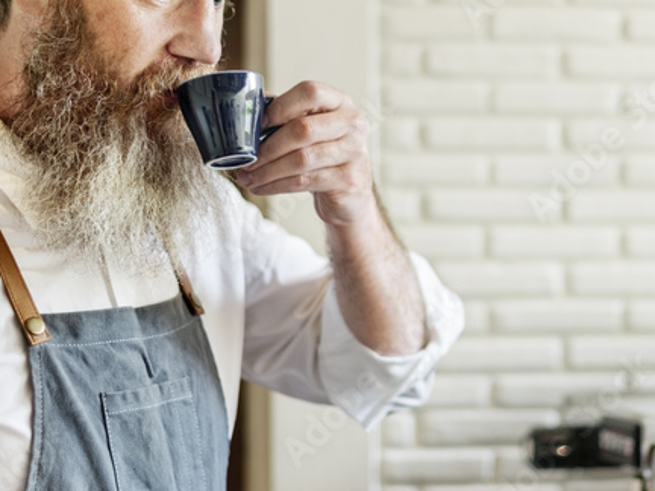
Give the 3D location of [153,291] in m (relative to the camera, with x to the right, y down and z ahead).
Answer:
(-0.20, 0.05, 1.55)

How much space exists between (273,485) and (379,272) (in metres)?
0.95

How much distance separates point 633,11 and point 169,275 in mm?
1381

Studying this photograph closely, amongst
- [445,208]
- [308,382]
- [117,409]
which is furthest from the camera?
[445,208]

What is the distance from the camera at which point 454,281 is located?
2.59m

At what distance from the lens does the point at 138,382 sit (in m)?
1.47

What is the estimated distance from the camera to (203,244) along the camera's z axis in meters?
1.65

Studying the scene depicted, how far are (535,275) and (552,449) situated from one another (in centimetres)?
40

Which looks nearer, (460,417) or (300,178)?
(300,178)

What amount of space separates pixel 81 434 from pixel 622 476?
3.85 ft

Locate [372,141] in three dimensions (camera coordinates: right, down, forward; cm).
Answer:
(8, -20, 253)

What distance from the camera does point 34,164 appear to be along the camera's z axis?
4.80 ft

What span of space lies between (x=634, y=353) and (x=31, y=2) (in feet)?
5.08

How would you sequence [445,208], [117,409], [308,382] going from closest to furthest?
[117,409] → [308,382] → [445,208]

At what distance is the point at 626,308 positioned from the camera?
263 cm

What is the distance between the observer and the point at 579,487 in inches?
101

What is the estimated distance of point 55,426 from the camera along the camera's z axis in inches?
54.7

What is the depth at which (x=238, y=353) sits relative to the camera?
1.69 m

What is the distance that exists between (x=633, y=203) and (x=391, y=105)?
0.52 meters

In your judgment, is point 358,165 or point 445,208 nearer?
point 358,165

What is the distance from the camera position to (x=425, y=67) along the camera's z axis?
2567 mm

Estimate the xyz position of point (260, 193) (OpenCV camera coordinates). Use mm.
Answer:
(-72, -57, 1467)
